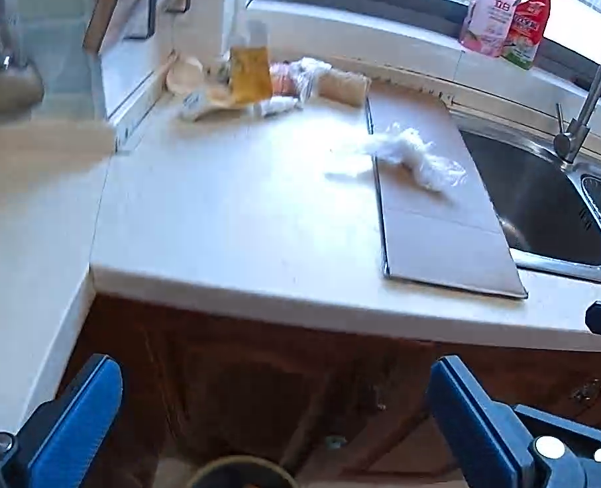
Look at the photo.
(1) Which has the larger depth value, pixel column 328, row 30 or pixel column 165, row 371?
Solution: Pixel column 328, row 30.
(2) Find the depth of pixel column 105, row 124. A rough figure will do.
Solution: 44 centimeters.
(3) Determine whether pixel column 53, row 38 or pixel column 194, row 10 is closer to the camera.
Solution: Pixel column 53, row 38.
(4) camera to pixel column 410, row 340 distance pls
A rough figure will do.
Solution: 38 centimeters.
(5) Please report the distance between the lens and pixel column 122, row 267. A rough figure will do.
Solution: 34 centimeters.
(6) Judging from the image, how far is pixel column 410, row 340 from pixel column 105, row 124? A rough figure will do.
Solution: 42 centimeters.
